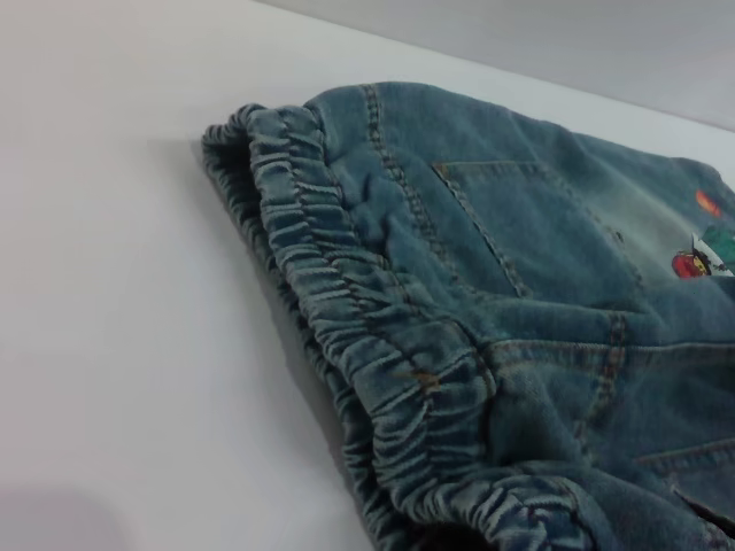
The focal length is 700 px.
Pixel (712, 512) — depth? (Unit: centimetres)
I'd say 35.5 cm.
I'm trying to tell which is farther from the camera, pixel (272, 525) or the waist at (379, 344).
Probably the waist at (379, 344).
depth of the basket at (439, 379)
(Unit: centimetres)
I can't spot any basket.
